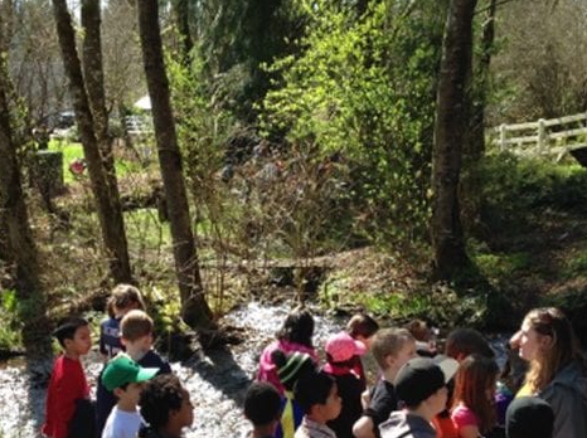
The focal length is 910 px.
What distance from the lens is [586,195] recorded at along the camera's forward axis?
17.2 m

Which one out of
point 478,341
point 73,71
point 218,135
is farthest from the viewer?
point 218,135

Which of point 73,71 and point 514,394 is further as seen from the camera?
point 73,71

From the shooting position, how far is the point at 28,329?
40.5 feet

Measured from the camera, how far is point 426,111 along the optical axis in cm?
1405

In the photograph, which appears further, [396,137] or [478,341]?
[396,137]

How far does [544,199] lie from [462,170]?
10.2 ft

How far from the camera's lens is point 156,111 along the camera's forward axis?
1156 centimetres

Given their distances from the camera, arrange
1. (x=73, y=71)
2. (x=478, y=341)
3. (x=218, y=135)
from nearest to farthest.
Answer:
(x=478, y=341)
(x=73, y=71)
(x=218, y=135)

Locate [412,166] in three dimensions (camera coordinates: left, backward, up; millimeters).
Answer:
(-1813, -14042, 789)

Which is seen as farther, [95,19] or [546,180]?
[546,180]

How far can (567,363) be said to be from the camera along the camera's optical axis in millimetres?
4708

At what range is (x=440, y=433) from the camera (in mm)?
4795

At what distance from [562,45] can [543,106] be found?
2.45 metres

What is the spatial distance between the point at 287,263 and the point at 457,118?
3.46 metres

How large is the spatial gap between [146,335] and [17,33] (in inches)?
526

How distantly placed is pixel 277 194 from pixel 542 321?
872 centimetres

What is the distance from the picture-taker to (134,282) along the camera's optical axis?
519 inches

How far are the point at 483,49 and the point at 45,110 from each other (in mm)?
7731

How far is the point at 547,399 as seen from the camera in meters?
4.53

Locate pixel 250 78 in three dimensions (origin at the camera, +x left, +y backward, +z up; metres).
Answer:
(0.90, -18.84, 2.87)

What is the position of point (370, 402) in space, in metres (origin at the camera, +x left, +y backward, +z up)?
(-0.45, -5.19, -1.06)

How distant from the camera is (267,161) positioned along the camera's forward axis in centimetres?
1398
